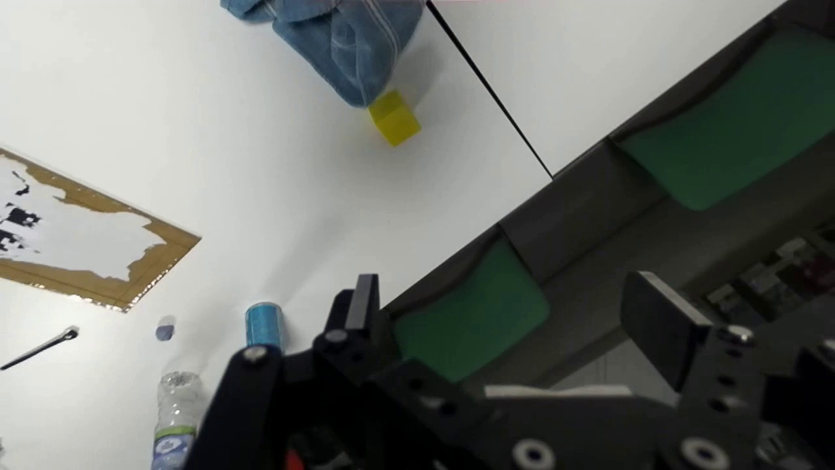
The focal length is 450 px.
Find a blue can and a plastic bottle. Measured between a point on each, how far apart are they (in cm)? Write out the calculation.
Blue can: at (263, 325), depth ≈ 80.9 cm
Plastic bottle: at (175, 417), depth ≈ 84.5 cm
Offset across the image ≈ 25.5 cm
Depth offset = 84.5 - 80.9 = 3.6 cm
Total distance = √(offset across the image² + depth offset²) = √(25.5² + 3.6²) = 25.8 cm
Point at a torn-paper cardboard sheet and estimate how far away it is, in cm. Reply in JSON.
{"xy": [78, 228], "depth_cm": 62.5}
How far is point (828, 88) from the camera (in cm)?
100.6
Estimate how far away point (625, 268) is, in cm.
164.8
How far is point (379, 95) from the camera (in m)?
0.629
